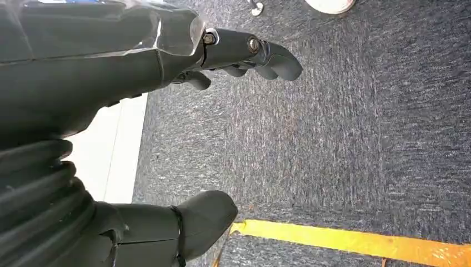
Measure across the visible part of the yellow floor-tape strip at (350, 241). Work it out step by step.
Actual size ≈ 4.4 cm
Endpoints: (350, 251), (352, 231)
Size in the image = √((352 − 350)² + (251 − 231)²) = 20 px
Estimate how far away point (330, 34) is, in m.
0.654
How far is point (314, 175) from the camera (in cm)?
60.4
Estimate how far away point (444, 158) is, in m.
0.447
